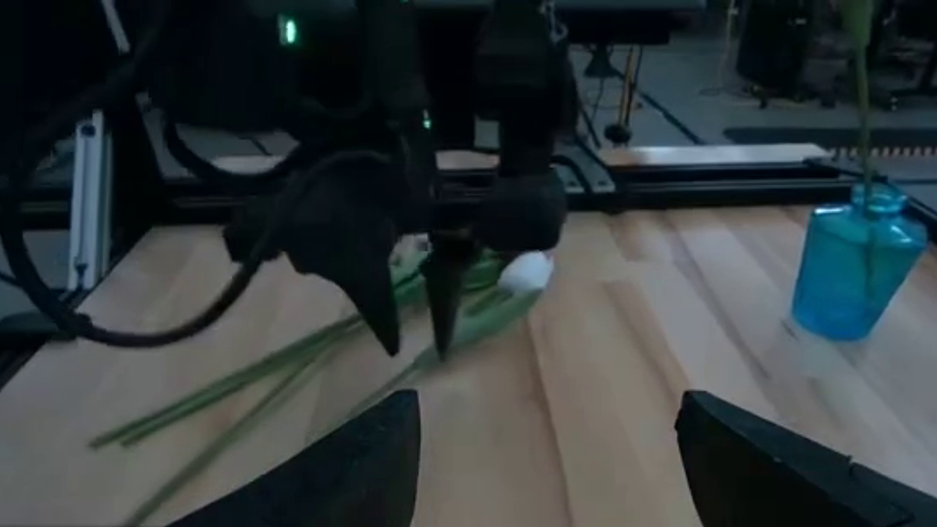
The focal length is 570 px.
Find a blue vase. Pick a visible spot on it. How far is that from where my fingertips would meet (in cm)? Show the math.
Where the fingertips would meet: pixel (557, 414), depth ≈ 10.9 cm
Blue vase: pixel (864, 245), depth ≈ 36.2 cm
Ahead = object depth - fingertip depth = 36.2 - 10.9 = 25.3 cm
Right of the fingertips ≈ 22.2 cm
Down from the fingertips ≈ -6.5 cm
Straight-line distance = sqrt(ahead^2 + right^2 + down^2) = sqrt(25.3^2 + 22.2^2 + (-6.5)^2) = 34.3 cm
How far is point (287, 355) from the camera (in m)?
0.373
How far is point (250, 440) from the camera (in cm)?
31.2
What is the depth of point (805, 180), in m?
0.597
